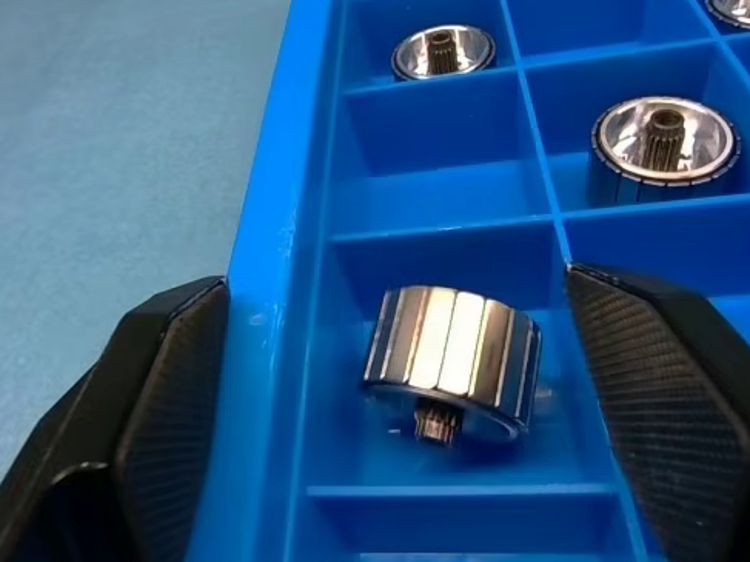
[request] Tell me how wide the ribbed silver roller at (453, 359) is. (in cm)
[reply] 3.2 cm.
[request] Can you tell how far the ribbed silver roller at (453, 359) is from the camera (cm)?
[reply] 11.3 cm.
